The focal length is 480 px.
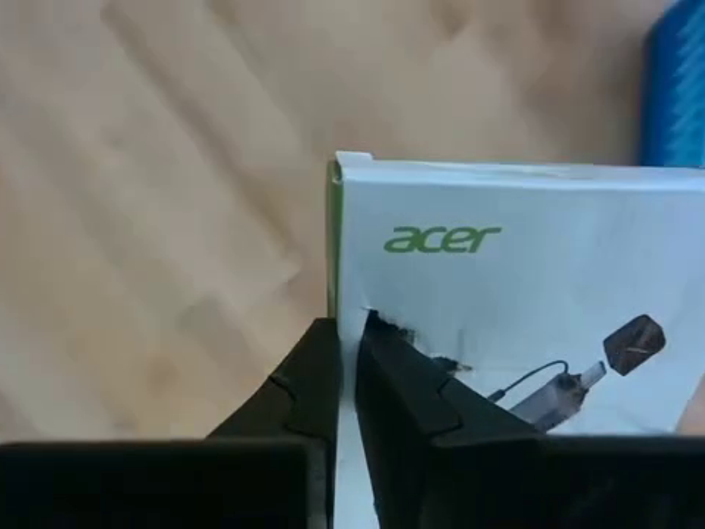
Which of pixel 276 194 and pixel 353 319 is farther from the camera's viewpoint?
pixel 276 194

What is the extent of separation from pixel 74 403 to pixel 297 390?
9.56 inches

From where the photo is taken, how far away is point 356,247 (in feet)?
0.289

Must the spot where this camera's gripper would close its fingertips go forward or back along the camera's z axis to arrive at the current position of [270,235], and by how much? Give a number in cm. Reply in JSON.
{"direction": "forward", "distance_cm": 12.7}

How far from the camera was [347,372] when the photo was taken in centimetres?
9.7

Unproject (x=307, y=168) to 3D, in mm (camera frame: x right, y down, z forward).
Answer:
(-22, -46, 230)

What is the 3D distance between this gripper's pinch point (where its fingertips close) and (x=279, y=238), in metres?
0.137

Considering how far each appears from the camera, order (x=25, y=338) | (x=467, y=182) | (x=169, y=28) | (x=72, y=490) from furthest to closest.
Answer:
(x=25, y=338)
(x=169, y=28)
(x=467, y=182)
(x=72, y=490)

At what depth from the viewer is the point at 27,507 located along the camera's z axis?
0.033m

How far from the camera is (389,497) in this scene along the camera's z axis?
0.080 metres

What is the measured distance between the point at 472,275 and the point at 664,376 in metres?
0.058

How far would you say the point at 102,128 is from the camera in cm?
22.2

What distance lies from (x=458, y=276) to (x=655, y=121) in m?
0.176

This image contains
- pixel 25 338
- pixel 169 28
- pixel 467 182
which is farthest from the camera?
pixel 25 338

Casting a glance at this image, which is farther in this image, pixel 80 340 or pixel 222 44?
pixel 80 340

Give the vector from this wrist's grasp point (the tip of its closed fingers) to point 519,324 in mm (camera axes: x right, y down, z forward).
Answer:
(34, -6, -8)

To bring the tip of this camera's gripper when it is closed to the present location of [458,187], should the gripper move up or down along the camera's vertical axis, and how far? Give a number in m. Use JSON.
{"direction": "up", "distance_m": 0.032}

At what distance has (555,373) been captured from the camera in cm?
11.0

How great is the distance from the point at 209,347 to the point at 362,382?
175mm

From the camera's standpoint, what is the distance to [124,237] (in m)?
0.235

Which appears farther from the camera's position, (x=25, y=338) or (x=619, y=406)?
(x=25, y=338)

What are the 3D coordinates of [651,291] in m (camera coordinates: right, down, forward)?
(0.061, 0.006, 0.103)

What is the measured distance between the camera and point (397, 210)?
3.36 inches

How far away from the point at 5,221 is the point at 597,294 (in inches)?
10.39

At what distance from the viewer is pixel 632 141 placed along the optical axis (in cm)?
23.2

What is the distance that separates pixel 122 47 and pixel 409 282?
0.657 feet

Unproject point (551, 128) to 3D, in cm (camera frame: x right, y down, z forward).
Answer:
(9.1, -6.3, 23.0)
